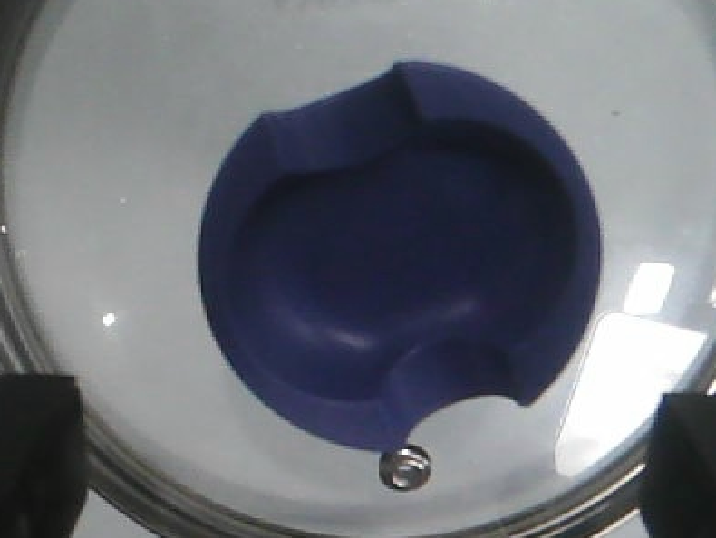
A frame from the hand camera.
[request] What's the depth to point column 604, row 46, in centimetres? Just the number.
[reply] 18.4
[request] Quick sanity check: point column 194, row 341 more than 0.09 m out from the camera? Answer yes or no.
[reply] yes
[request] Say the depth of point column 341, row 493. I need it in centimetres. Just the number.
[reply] 20.6
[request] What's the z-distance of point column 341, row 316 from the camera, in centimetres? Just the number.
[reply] 14.7
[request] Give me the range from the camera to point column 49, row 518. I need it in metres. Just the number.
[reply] 0.095
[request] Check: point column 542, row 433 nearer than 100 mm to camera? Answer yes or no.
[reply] no
